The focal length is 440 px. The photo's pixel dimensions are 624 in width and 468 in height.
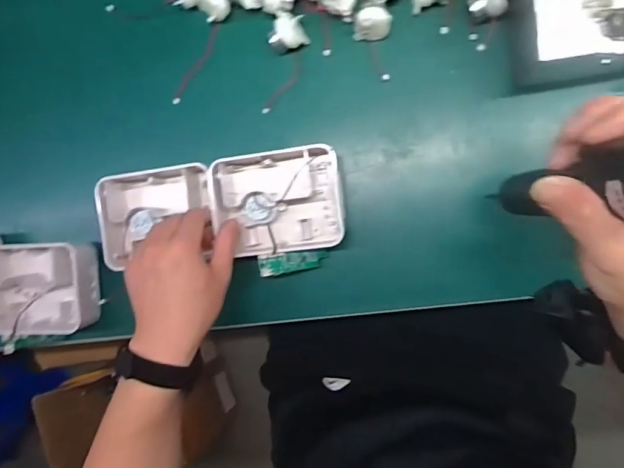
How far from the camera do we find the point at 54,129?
2.442 ft

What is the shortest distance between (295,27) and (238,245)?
225 mm

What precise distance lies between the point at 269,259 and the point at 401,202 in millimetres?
156

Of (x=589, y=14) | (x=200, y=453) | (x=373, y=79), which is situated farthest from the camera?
(x=200, y=453)

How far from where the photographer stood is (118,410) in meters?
0.384

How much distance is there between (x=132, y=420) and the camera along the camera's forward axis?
38.0 centimetres

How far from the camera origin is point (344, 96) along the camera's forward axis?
18.03 inches

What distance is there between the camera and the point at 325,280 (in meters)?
0.504

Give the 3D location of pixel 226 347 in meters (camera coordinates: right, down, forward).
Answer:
(-0.239, 0.318, 1.229)

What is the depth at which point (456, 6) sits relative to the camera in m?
0.422

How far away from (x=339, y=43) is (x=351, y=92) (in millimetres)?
49

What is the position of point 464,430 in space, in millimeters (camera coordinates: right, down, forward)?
(155, 199, 446)

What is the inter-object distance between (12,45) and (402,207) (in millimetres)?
585

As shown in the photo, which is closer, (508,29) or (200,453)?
(508,29)

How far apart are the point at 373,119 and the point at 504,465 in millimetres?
350

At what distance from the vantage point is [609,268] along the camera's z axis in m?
0.238

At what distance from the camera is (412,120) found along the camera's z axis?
445 mm

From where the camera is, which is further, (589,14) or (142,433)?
(142,433)

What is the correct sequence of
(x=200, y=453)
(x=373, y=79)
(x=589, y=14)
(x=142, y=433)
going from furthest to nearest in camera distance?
(x=200, y=453) > (x=373, y=79) > (x=142, y=433) > (x=589, y=14)

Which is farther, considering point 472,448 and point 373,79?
point 373,79

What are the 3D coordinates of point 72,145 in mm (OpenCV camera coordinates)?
(-436, -161, 801)

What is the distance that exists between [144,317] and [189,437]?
0.731 metres

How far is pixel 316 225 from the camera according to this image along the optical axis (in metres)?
0.457
